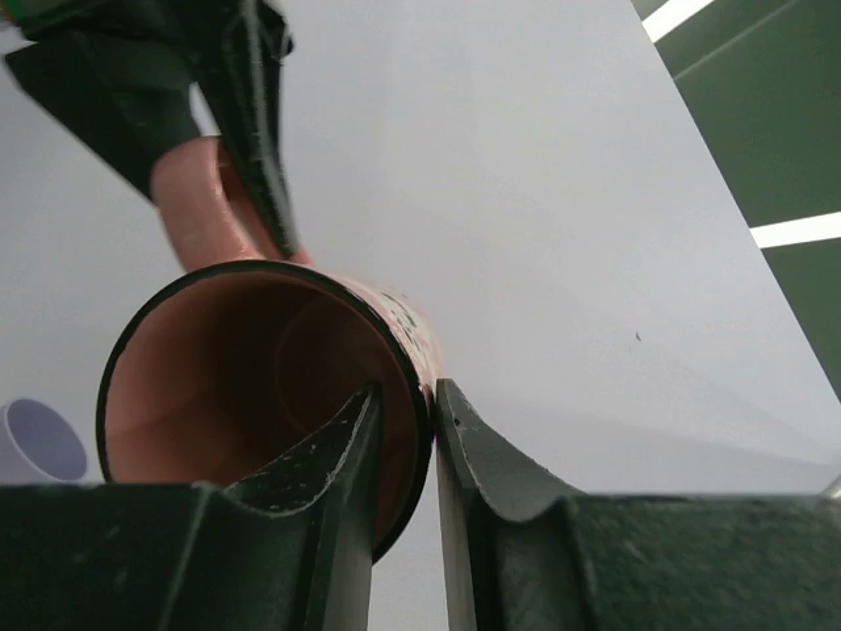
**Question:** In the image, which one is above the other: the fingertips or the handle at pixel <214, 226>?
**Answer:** the handle at pixel <214, 226>

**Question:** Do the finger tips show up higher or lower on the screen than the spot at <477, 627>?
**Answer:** higher

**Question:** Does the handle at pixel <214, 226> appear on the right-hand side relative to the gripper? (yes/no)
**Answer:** no

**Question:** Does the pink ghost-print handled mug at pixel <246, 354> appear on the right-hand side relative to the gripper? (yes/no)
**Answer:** no

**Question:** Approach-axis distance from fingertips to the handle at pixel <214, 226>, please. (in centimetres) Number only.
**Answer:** 3.7

